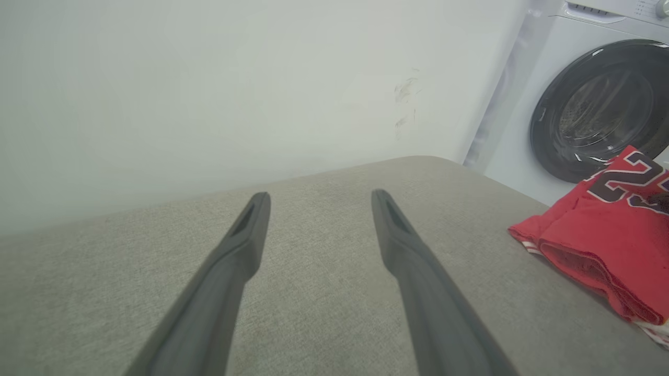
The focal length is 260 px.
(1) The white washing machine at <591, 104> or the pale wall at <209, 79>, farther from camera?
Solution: white washing machine
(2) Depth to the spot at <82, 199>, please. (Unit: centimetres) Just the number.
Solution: 39.9
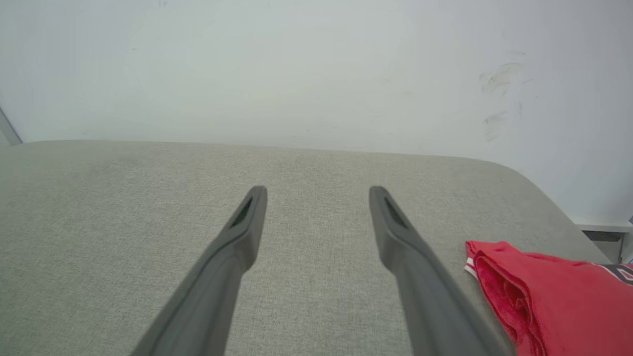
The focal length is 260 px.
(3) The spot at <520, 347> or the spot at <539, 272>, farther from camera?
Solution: spot at <539, 272>
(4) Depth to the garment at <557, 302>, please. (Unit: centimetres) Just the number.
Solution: 19.8
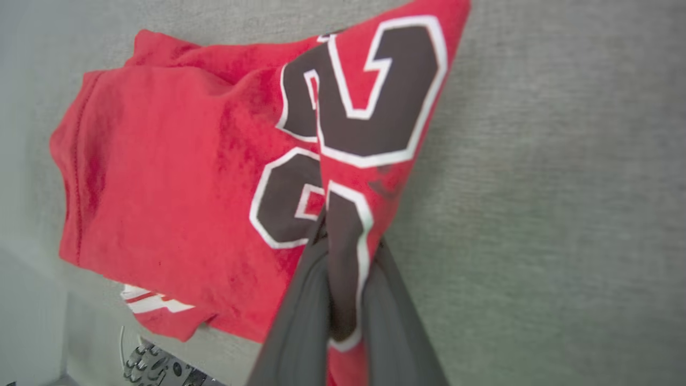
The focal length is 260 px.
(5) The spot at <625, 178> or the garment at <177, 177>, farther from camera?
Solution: garment at <177, 177>
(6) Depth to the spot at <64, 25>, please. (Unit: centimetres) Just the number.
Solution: 27.7
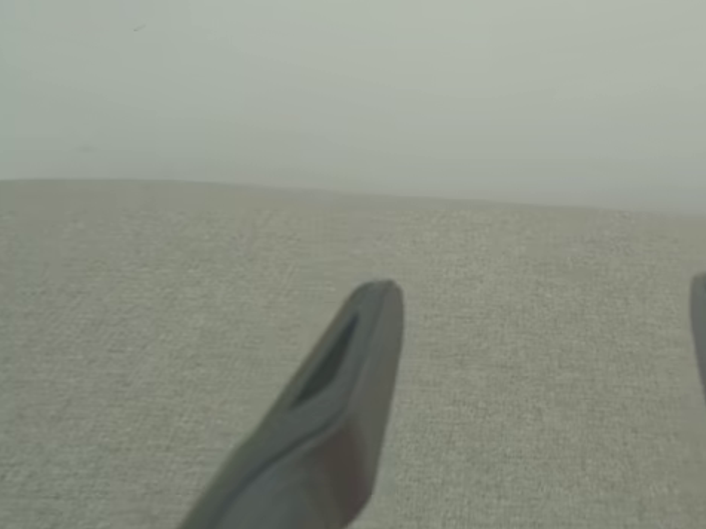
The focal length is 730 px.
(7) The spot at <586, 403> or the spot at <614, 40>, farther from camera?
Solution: spot at <614, 40>
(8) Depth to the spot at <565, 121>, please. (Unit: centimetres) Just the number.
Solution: 62.9
